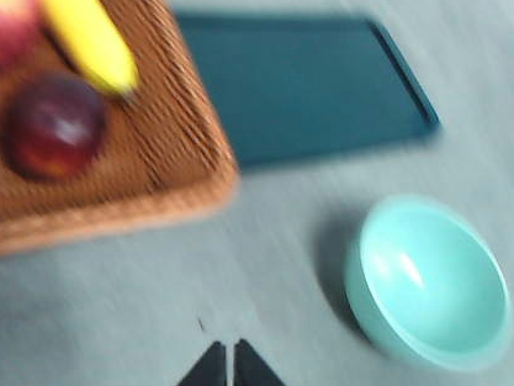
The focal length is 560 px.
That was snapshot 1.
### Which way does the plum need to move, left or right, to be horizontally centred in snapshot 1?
right

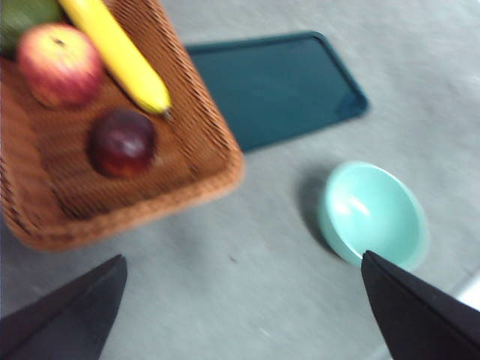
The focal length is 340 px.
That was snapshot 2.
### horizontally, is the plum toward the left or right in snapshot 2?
left

